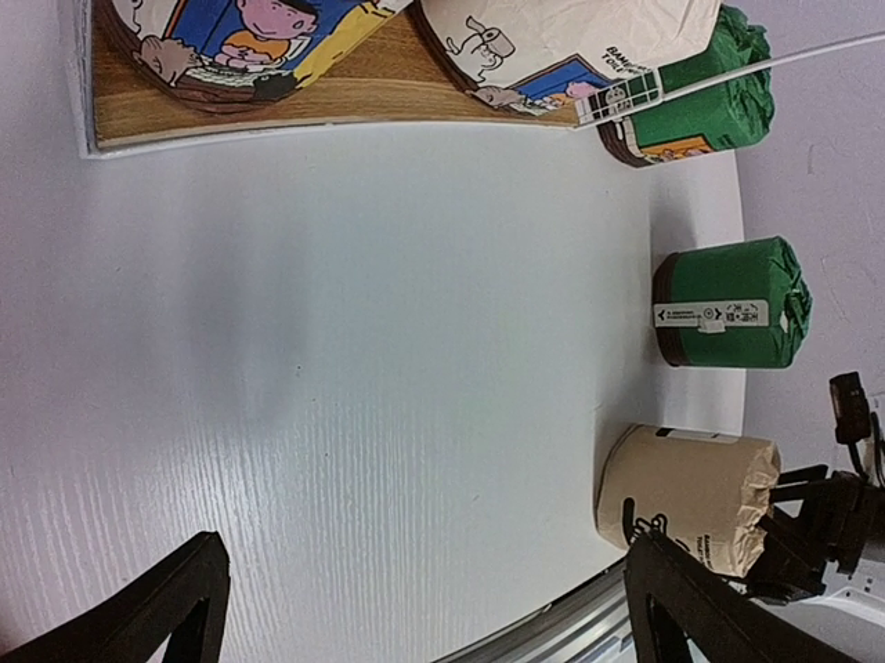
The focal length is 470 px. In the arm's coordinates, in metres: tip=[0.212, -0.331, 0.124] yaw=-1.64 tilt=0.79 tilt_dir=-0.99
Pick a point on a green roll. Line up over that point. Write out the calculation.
Green roll: at (733, 304)
Spot straight below the gripper: (254, 447)
Gap right in the picture ~ 0.319 m
Gap up in the picture ~ 0.066 m
Picture right, in the arm's axes = (cos(yaw), sin(yaw)) = (cos(-1.64), sin(-1.64)) = (-0.069, -0.998)
Picture up, in the arm's axes = (-sin(yaw), cos(yaw)) = (0.998, -0.069)
Move = gap right * picture right + gap up * picture up = 0.319 * (-0.069, -0.998) + 0.066 * (0.998, -0.069) = (0.044, -0.323) m
Target = tip + move = (0.212, -0.331) + (0.044, -0.323) = (0.256, -0.654) m
Length of the move = sqrt(0.044**2 + (-0.323)**2) = 0.326 m
Lined up before moving (within 0.02 m)? 0.326 >= 0.02, so no
